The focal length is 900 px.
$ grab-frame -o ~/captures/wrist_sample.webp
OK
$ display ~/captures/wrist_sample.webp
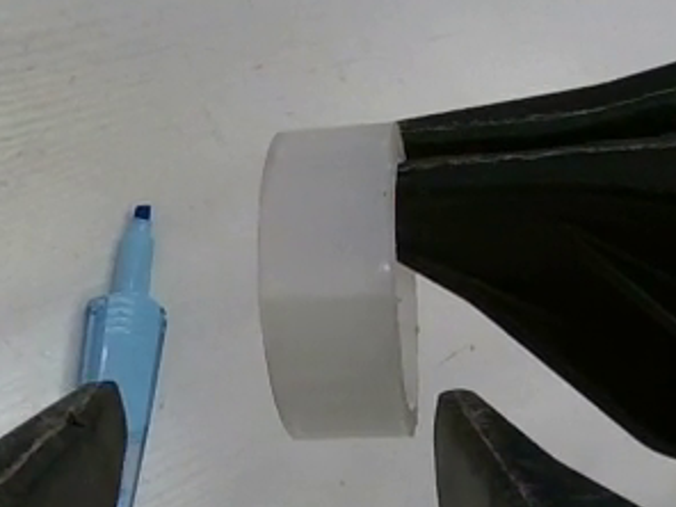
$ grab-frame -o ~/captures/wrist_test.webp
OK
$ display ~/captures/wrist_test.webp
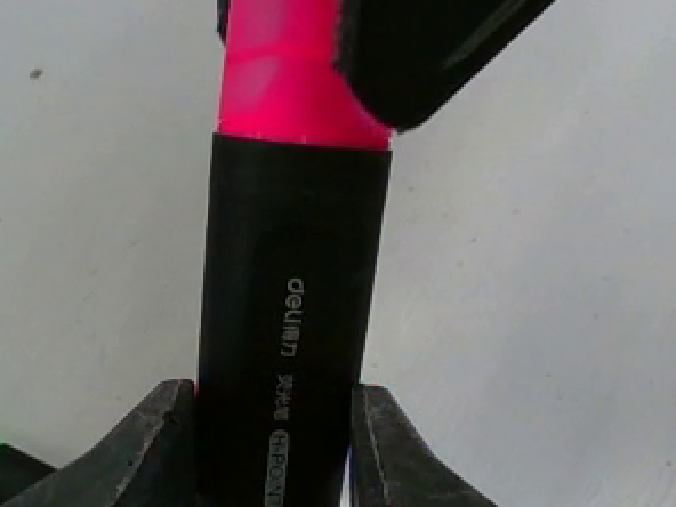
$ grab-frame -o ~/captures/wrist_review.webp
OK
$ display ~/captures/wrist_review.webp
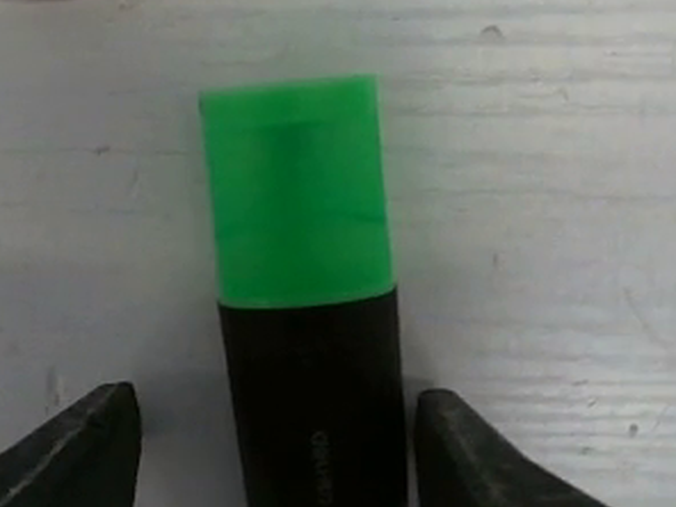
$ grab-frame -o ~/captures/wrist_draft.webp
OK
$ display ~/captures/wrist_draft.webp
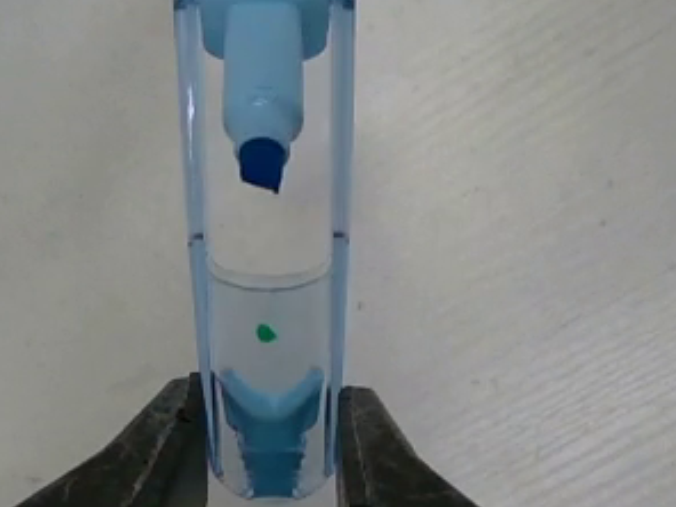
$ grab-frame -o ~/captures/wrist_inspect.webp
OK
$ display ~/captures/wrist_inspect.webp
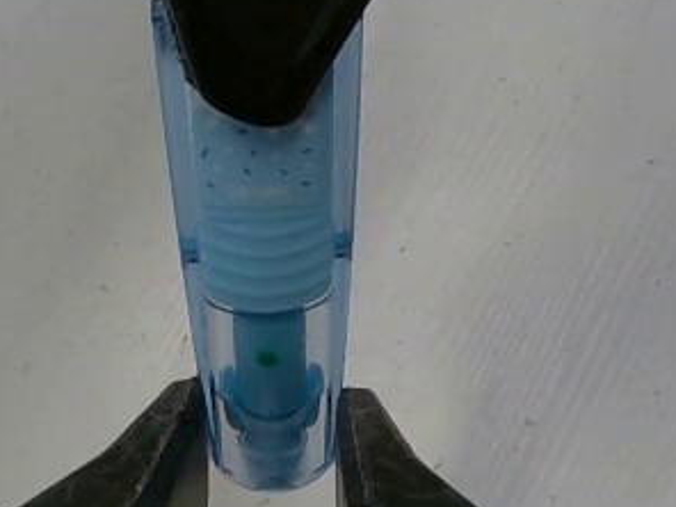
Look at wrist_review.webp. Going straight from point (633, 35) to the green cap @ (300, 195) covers 58 mm.
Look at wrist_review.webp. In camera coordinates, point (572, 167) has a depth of 145 mm.
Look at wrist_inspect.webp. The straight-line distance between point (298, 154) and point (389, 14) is 229 mm.
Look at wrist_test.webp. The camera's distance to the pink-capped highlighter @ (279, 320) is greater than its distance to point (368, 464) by 26 mm.
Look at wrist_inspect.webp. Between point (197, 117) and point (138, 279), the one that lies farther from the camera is point (138, 279).
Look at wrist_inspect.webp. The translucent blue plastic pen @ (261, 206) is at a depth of 126 mm.
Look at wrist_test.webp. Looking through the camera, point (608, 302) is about 392 mm away.
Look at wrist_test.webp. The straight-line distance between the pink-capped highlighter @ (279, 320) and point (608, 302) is 287 mm.
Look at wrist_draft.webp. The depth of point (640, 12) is 240 mm.
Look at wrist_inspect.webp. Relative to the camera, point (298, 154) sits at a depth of 124 mm.
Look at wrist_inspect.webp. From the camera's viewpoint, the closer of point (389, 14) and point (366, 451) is point (366, 451).
